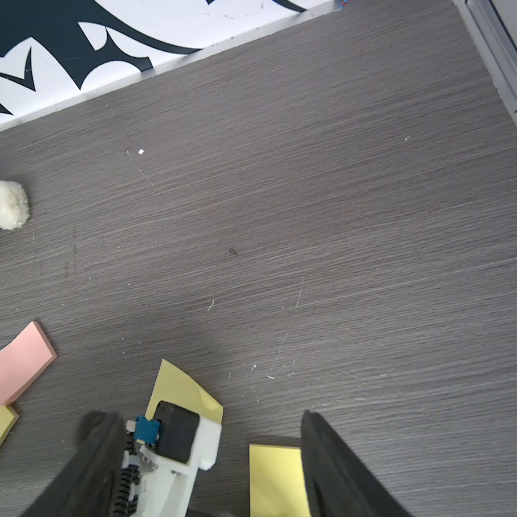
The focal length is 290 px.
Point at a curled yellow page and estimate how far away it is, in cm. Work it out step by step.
Location: (179, 387)
Endpoints: (153, 388), (222, 409)
Span in pixels = √((222 - 153)² + (409 - 388)²) = 72 px
Actual span ≈ 7.4 cm
Distance from the camera = focal length × actual span / span in pixels = 290 × 7.4 / 72 = 29.8 cm
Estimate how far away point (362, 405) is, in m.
0.26
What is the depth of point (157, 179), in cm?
36.6
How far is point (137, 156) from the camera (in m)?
0.38
